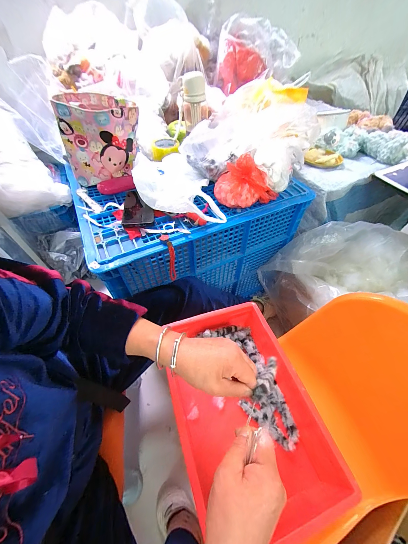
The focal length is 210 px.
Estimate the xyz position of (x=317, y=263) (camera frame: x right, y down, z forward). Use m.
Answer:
(0.380, -0.029, 0.699)

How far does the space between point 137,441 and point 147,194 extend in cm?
76.0

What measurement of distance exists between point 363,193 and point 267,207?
15.88 inches

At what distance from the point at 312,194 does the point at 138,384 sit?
0.866 metres

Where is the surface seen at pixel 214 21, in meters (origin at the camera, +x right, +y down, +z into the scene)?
(0.040, -0.980, 0.821)

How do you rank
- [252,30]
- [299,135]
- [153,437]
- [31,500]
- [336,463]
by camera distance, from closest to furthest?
[31,500]
[336,463]
[299,135]
[153,437]
[252,30]

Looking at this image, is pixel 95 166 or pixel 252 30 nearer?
pixel 95 166

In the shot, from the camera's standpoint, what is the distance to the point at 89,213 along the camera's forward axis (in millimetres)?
563

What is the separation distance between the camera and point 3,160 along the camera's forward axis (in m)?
0.710

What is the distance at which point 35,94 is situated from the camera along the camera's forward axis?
58.3cm

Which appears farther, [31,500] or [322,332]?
[322,332]

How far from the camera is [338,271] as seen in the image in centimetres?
72.1

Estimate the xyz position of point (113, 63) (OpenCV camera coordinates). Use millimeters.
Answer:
(-314, -727, 729)

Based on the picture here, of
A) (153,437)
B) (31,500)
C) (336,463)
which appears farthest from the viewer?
(153,437)

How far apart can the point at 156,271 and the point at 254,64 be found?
97.5 centimetres

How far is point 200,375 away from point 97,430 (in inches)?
10.07

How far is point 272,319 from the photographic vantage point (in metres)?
0.934

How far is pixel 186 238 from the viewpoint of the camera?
0.510 meters

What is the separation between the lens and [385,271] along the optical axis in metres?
0.691

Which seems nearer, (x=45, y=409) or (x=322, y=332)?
(x=45, y=409)

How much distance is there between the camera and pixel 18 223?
2.665 ft

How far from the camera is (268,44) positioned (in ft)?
2.850

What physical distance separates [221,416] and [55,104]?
32.40 inches
